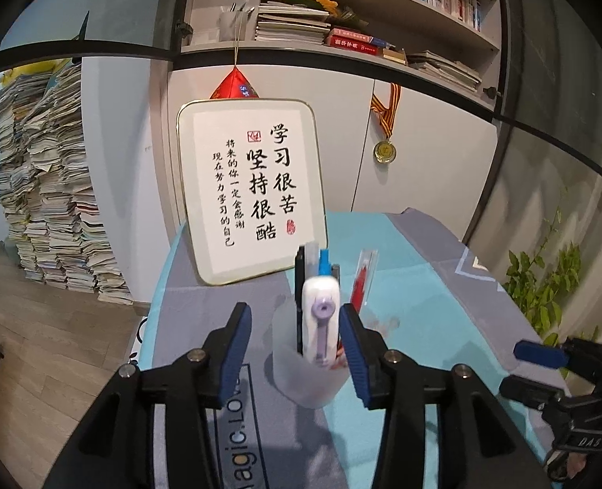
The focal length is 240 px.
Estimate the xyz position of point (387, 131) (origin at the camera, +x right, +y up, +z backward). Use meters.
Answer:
(0.230, 0.301, -0.564)

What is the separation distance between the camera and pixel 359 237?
1.419 ft

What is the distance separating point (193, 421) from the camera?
1.83 inches

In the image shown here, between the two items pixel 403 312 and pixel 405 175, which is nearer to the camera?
pixel 403 312

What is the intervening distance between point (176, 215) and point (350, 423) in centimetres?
67.8

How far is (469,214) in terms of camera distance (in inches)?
31.02

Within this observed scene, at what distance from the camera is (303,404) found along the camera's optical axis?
18.4 cm

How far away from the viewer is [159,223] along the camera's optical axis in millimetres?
590

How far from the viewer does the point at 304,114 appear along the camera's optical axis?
31.6cm

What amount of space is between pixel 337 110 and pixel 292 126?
305mm

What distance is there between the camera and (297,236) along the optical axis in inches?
13.41

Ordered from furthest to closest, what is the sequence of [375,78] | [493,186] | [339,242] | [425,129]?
1. [493,186]
2. [425,129]
3. [375,78]
4. [339,242]

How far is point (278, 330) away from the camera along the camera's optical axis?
6.20 inches

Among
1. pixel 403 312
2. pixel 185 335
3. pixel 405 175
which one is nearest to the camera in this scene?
pixel 185 335

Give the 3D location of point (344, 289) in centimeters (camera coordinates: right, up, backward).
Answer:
(5.9, -6.1, -32.3)

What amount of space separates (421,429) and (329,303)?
107 millimetres

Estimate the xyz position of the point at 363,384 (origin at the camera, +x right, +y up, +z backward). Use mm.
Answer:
(21, -47, -70)

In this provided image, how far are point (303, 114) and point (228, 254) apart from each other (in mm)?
223

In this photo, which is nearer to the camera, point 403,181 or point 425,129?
point 425,129

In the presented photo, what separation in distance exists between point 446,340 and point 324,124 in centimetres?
54.0

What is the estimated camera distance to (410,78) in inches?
20.10

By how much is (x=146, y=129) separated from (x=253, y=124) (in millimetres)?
355

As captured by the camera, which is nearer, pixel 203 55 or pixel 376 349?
pixel 376 349
